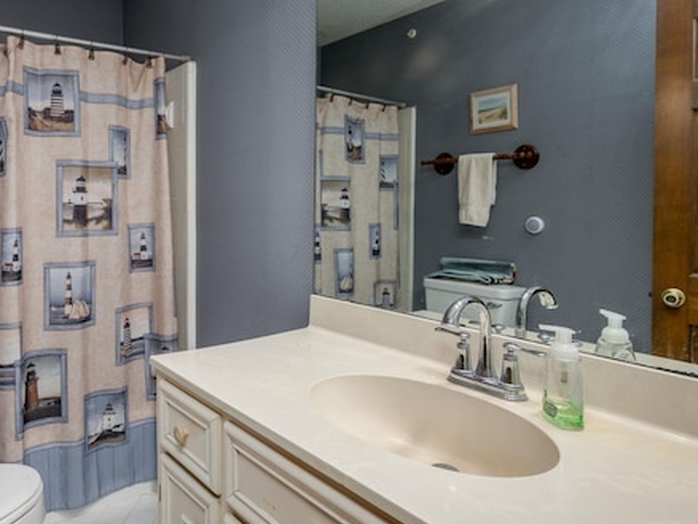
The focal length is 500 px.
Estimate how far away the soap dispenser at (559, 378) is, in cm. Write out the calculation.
Edge pixels: (560, 326), (564, 429)
Physical size ≈ 17.6 cm
Apparent size = √((564 − 560)² + (429 − 326)²) = 103 px
Distance from the camera = focal length × physical size / apparent size = 500 × 17.6 / 103 = 85.4 cm
